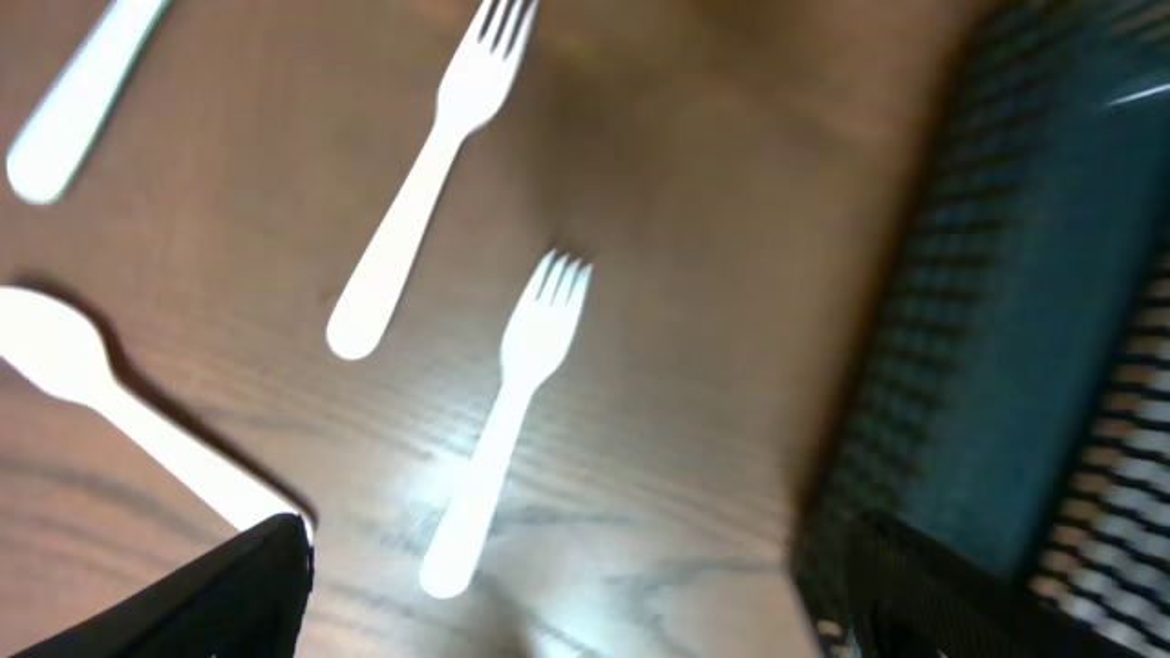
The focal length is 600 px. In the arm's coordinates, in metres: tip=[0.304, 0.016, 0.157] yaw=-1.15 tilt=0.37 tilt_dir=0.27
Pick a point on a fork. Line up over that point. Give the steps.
Fork: pixel (542, 326)
Spot straight below the gripper: (563, 371)
Offset right in the image ≈ -0.009 m
Offset up in the image ≈ 0.021 m
Image right, in the arm's axes = (cos(yaw), sin(yaw)) = (cos(-1.15), sin(-1.15)) = (0.408, -0.913)
Image up, in the arm's axes = (-sin(yaw), cos(yaw)) = (0.913, 0.408)
Move = offset right × image right + offset up × image up = -0.009 × (0.408, -0.913) + 0.021 × (0.913, 0.408) = (0.016, 0.017) m
Goal = tip + move = (0.304, 0.016) + (0.016, 0.017) = (0.320, 0.033) m
Distance to move = √(0.016² + 0.017²) = 0.023 m
Lined up before the move (within 0.02 m)? 0.023 ≥ 0.02, so no
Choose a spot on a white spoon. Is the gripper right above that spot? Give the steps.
White spoon: pixel (50, 339)
Spot straight below the gripper: (563, 371)
Offset right in the image ≈ -0.218 m
Offset up in the image ≈ 0.013 m
Image right, in the arm's axes = (cos(yaw), sin(yaw)) = (cos(-1.15), sin(-1.15)) = (0.408, -0.913)
Image up, in the arm's axes = (-sin(yaw), cos(yaw)) = (0.913, 0.408)
Move = offset right × image right + offset up × image up = -0.218 × (0.408, -0.913) + 0.013 × (0.913, 0.408) = (-0.077, 0.204) m
Goal = tip + move = (0.304, 0.016) + (-0.077, 0.204) = (0.227, 0.220) m
Distance to move = √((-0.077)² + 0.204²) = 0.218 m
Lined up (within 0.02 m)? 0.218 ≥ 0.02, so no
